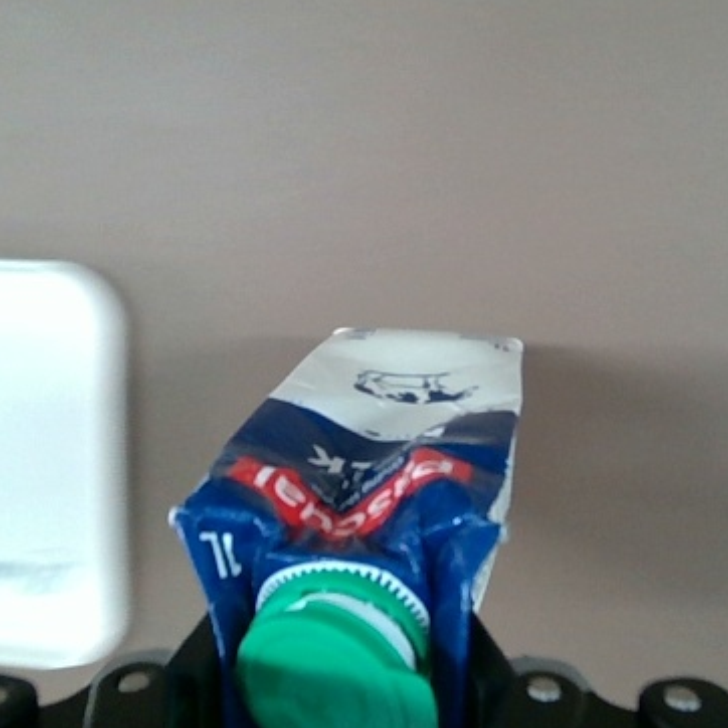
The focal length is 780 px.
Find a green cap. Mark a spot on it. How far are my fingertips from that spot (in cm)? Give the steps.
Where the fingertips would meet: at (352, 622), depth ≈ 16.4 cm
Green cap: at (332, 652), depth ≈ 11.4 cm
Ahead = object depth - fingertip depth = 11.4 - 16.4 = -5.0 cm
Right of the fingertips ≈ 0.0 cm
Down from the fingertips ≈ -1.3 cm
Total distance = sqrt(ahead^2 + right^2 + down^2) = sqrt((-5.0)^2 + 0.0^2 + (-1.3)^2) = 5.2 cm
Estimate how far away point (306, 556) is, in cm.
11.9
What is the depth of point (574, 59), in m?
0.360
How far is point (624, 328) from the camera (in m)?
0.375
